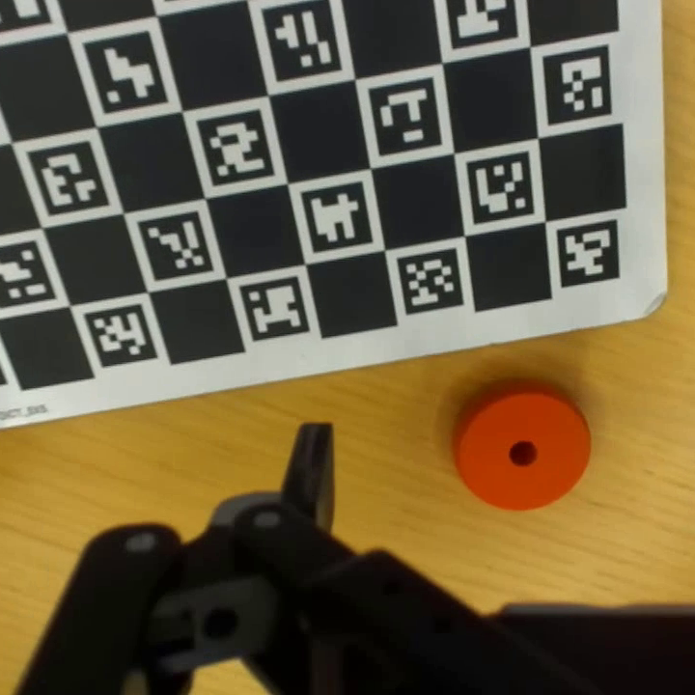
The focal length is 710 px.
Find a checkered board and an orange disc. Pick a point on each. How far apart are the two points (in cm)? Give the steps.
Checkered board: pixel (133, 201), depth ~ 16.9 cm
Orange disc: pixel (524, 432), depth ~ 19.1 cm
Gap across the image ~ 11.3 cm
Depth gap = 19.1 - 16.9 = 2.2 cm
Distance = sqrt(gap across the image**2 + depth gap**2) = sqrt(11.3**2 + 2.2**2) = 11.5 cm
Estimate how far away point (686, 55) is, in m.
0.173
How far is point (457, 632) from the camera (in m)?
0.083
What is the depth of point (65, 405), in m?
0.188
